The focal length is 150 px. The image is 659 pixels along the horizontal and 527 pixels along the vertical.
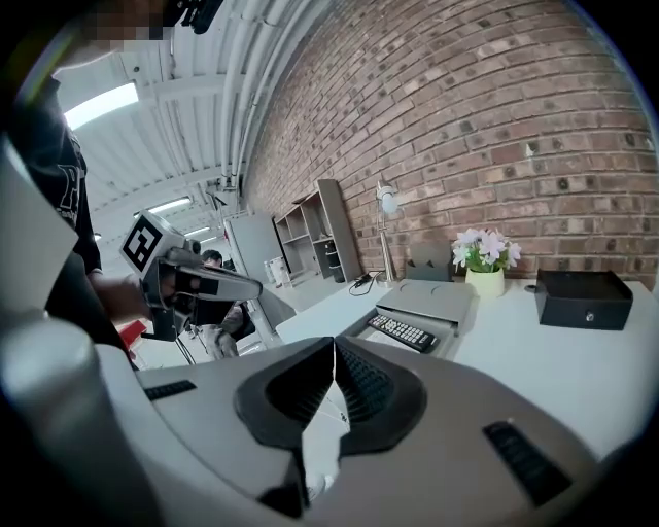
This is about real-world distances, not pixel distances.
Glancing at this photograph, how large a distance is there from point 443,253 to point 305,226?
43.47 inches

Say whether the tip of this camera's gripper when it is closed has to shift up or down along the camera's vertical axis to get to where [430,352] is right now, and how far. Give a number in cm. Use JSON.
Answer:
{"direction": "down", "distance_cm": 13.3}

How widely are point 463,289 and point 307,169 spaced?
1174 millimetres

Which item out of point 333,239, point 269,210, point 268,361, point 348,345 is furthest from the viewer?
point 269,210

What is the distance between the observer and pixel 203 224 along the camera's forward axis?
376.6cm

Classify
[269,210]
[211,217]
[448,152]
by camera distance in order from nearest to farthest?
1. [448,152]
2. [269,210]
3. [211,217]

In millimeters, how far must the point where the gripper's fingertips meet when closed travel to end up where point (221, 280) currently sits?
144

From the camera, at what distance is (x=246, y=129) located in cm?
135.5

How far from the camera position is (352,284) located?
79.0 centimetres

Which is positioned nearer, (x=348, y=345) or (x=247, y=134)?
(x=348, y=345)

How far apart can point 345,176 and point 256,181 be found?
1981 millimetres

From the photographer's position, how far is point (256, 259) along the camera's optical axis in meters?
1.750

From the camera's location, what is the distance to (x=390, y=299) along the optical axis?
1.508ft

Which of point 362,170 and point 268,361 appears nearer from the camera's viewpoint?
point 268,361

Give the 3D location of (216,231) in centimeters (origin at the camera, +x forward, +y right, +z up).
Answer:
(404.2, -359.4, 97.2)

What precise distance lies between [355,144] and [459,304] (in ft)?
2.644

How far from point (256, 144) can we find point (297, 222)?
1.484 metres

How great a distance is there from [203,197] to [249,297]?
15.932 ft

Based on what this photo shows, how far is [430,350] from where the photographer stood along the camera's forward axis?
0.271m

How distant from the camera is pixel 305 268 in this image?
5.399 ft

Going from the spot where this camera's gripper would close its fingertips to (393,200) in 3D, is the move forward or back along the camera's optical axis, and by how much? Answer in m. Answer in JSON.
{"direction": "forward", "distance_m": 0.338}

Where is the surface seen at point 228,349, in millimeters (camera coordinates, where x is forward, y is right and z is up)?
(929, -784, -639)

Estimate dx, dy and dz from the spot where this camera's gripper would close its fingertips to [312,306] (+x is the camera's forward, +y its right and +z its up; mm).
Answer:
(624, -99, -156)

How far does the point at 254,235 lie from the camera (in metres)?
1.739

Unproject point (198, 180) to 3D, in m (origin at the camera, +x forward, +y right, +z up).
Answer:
(2.173, -2.572, 1.555)

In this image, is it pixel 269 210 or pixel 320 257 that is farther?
pixel 269 210

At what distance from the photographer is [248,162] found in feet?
7.069
